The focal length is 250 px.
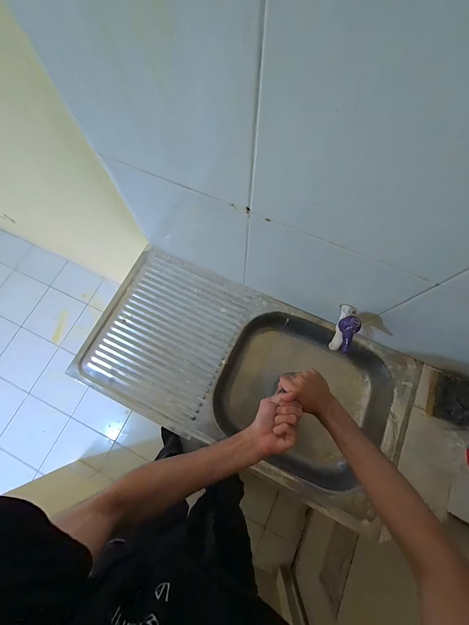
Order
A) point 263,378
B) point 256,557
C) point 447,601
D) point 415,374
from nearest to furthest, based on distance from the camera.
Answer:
point 447,601 → point 415,374 → point 263,378 → point 256,557

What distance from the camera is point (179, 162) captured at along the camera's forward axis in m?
0.385

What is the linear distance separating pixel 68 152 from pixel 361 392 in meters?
1.743

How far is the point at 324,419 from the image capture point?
0.489m

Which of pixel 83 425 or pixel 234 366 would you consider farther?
pixel 83 425

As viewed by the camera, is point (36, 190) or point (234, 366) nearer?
point (234, 366)

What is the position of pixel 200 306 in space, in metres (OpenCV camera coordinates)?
(-0.093, -0.018, 0.683)

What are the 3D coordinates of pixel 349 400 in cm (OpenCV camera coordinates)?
(32.2, 24.8, 70.1)

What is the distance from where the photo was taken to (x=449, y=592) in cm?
28.9

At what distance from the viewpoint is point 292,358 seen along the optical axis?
29.81 inches

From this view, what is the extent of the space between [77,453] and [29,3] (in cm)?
169.4

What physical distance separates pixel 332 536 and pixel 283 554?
13.56 inches

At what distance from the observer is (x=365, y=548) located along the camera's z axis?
0.798 m

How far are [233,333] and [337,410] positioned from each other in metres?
0.298

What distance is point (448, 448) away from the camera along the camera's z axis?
1.795ft

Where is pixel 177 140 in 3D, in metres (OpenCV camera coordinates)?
(-0.083, -0.252, 0.365)

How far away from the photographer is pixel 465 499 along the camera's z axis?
50.2cm

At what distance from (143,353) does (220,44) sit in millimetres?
598

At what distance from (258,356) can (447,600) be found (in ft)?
1.736

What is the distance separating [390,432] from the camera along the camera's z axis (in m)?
0.584

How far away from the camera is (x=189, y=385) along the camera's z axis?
0.623 metres

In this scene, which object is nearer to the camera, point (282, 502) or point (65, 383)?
point (282, 502)

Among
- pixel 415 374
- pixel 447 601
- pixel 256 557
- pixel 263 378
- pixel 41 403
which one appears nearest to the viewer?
pixel 447 601
